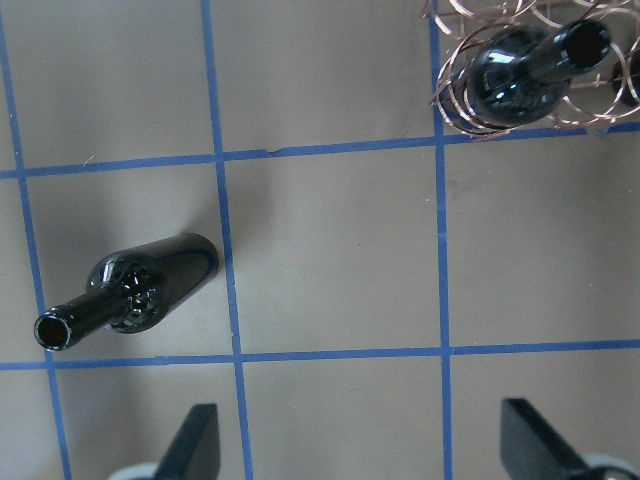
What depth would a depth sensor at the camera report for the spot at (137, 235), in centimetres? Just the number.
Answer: 54.3
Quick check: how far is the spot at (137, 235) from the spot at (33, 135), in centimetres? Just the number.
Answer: 16.6
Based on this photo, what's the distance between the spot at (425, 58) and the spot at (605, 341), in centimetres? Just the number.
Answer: 37.3
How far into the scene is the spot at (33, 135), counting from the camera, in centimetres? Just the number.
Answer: 53.5
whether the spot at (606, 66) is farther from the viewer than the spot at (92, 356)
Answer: no
